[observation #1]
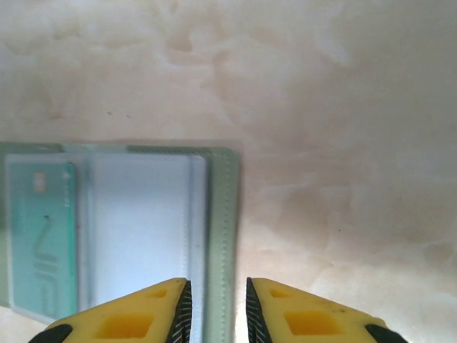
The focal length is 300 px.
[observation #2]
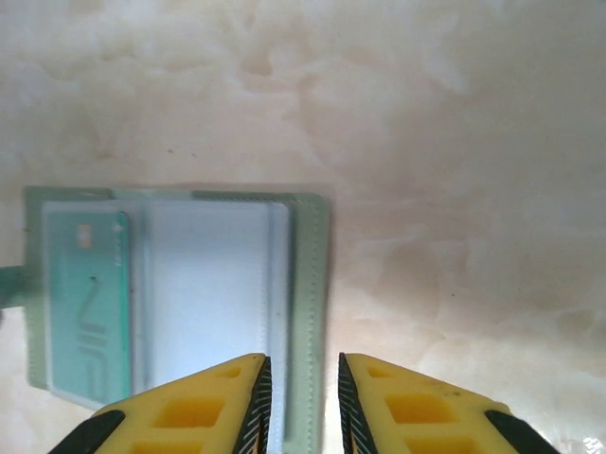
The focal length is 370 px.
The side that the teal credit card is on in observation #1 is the left.
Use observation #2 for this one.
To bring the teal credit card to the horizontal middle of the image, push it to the right.
